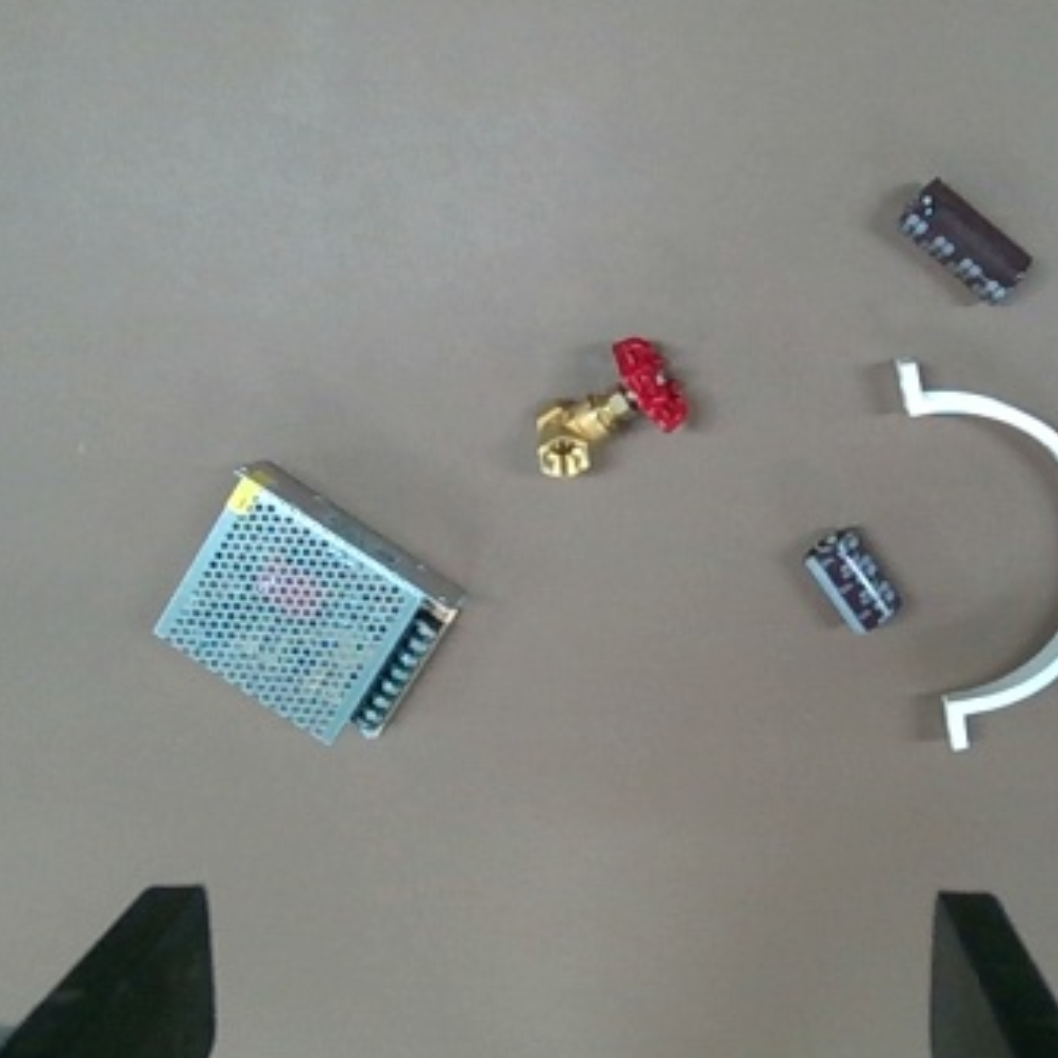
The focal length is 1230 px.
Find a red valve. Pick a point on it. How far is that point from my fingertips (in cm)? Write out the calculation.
Where the fingertips would meet: pixel (571, 959), depth ≈ 16.4 cm
Red valve: pixel (642, 371), depth ≈ 58.5 cm
Ahead = object depth − fingertip depth = 58.5 − 16.4 = 42.1 cm
Right of the fingertips ≈ 0.8 cm
Down from the fingertips ≈ -12.2 cm
Total distance = √(ahead² + right² + down²) = √(42.1² + 0.8² + (-12.2)²) = 43.8 cm
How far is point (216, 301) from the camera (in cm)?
63.1
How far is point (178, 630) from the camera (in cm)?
64.1
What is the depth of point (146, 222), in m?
0.627
